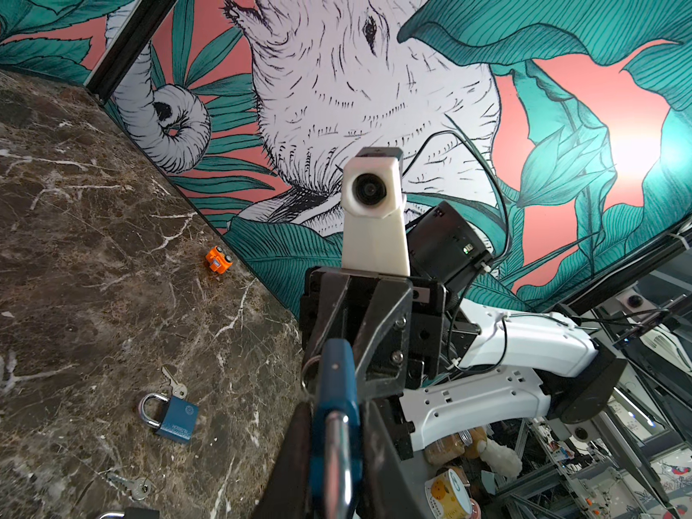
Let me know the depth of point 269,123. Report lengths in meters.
0.607

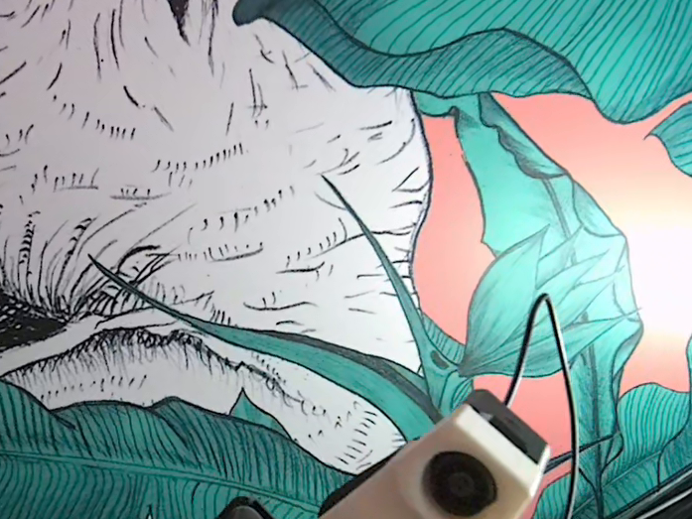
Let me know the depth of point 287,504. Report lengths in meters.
0.702

